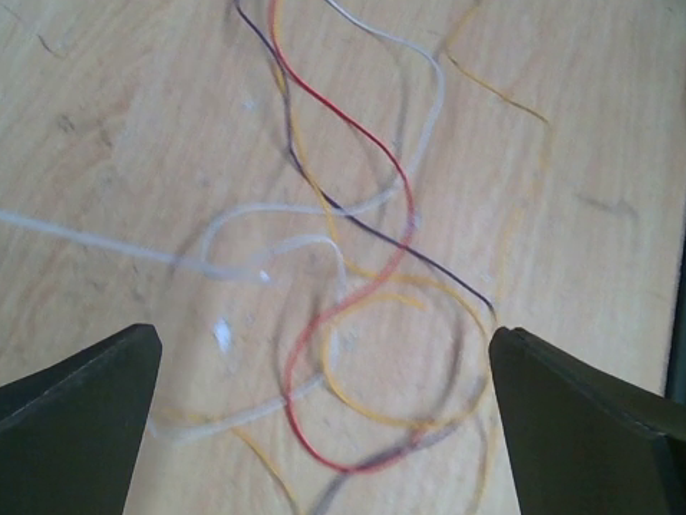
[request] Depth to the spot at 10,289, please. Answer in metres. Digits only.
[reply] 0.256
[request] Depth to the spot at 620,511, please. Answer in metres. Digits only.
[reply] 0.083
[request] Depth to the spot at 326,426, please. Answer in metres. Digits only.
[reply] 0.276
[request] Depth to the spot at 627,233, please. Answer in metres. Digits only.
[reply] 0.338
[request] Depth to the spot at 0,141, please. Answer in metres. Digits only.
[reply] 0.268
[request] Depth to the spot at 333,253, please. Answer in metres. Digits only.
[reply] 0.294
